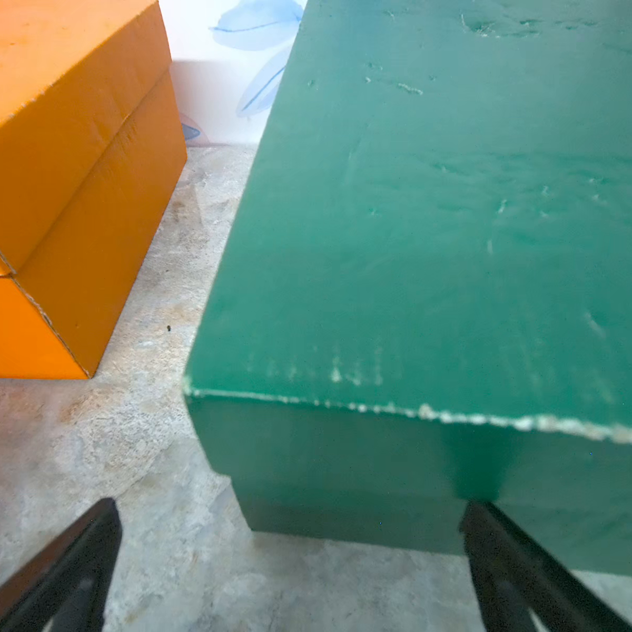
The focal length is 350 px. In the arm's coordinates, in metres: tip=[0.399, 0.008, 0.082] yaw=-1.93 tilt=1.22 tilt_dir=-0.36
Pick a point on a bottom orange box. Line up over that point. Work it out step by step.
Bottom orange box: at (30, 323)
Going straight down, the gripper lands at: (301, 572)
Gap right in the image ≈ -0.125 m
Gap up in the image ≈ 0.080 m
Image right, in the arm's axes = (cos(yaw), sin(yaw)) = (cos(-1.93), sin(-1.93)) = (-0.352, -0.936)
Image up, in the arm's axes = (-sin(yaw), cos(yaw)) = (0.936, -0.352)
Move = gap right × image right + gap up × image up = -0.125 × (-0.352, -0.936) + 0.080 × (0.936, -0.352) = (0.119, 0.089) m
Target = tip + move = (0.399, 0.008) + (0.119, 0.089) = (0.518, 0.097) m
Length of the move = √(0.119² + 0.089²) = 0.149 m
Lined up before moving (within 0.02 m)? 0.149 ≥ 0.02, so no
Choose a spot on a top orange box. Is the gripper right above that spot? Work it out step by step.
Top orange box: at (26, 84)
Going straight down, the gripper lands at: (301, 572)
Gap right in the image ≈ -0.124 m
Gap up in the image ≈ 0.149 m
Image right, in the arm's axes = (cos(yaw), sin(yaw)) = (cos(-1.93), sin(-1.93)) = (-0.352, -0.936)
Image up, in the arm's axes = (-sin(yaw), cos(yaw)) = (0.936, -0.352)
Move = gap right × image right + gap up × image up = -0.124 × (-0.352, -0.936) + 0.149 × (0.936, -0.352) = (0.183, 0.064) m
Target = tip + move = (0.399, 0.008) + (0.183, 0.064) = (0.582, 0.072) m
Length of the move = √(0.183² + 0.064²) = 0.194 m
Lined up (within 0.02 m)? 0.194 ≥ 0.02, so no
